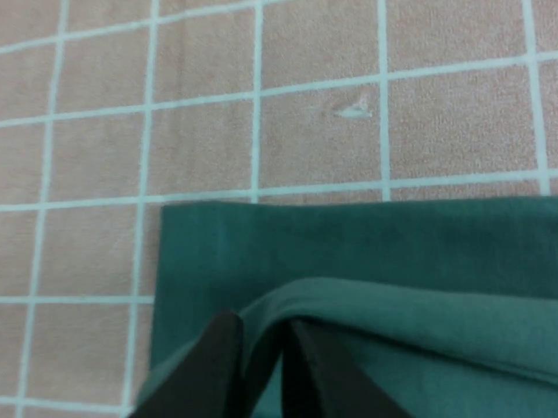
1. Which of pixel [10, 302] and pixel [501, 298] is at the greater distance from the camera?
Pixel [10, 302].
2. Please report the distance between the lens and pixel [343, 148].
7.1 inches.
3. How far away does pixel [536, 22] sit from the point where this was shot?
6.8 inches.
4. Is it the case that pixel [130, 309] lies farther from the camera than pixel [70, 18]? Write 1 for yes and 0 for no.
0
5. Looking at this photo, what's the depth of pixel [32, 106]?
8.8 inches.
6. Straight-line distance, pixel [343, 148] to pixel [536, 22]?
2.8 inches.
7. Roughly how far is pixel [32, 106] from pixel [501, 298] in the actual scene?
7.8 inches.
